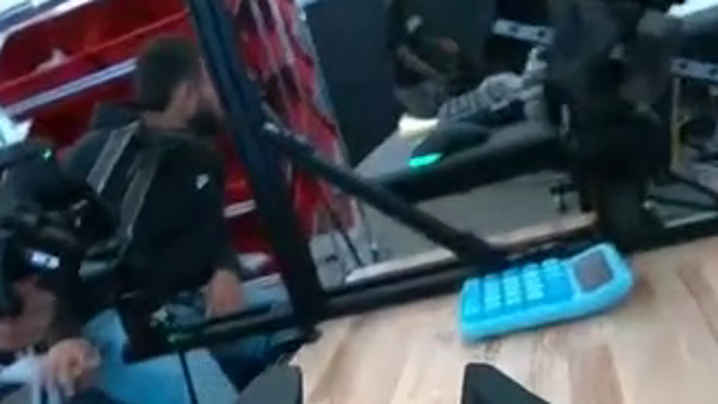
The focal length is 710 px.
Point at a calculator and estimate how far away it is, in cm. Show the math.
Location: (532, 296)
Endpoints: (460, 314), (630, 270)
Size in the image = √((630 − 460)² + (314 − 270)²) = 176 px
Actual size ≈ 15.5 cm
Depth = focal length × actual size ÷ size in the image = 710 × 15.5 ÷ 176 = 62.5 cm
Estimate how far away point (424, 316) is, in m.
0.742
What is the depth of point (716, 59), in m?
0.498
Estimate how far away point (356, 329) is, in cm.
77.5
